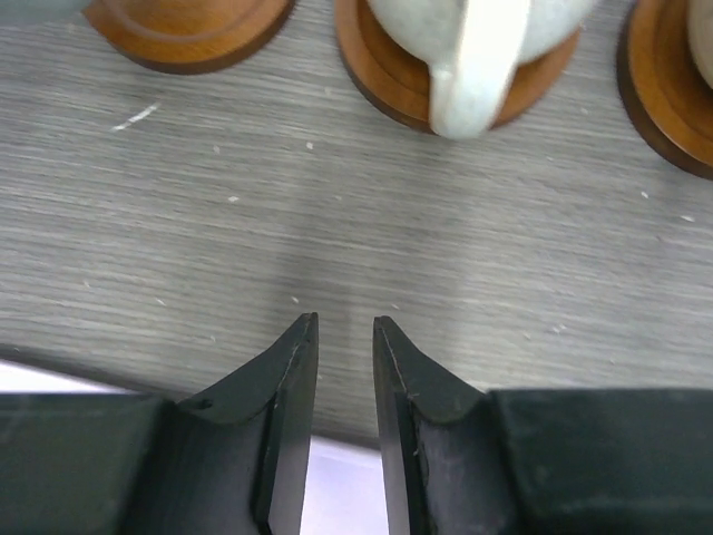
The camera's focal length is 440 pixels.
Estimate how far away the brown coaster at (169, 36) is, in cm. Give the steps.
Real size ≈ 7.6 cm
Opposite edges: (104, 36), (272, 36)
Size in the image = 272 - 104 = 168 px
Depth = focal length × real size / size in the image = 440 × 7.6 / 168 = 19.9 cm
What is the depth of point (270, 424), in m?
0.066
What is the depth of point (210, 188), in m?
0.200
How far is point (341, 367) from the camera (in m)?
0.193
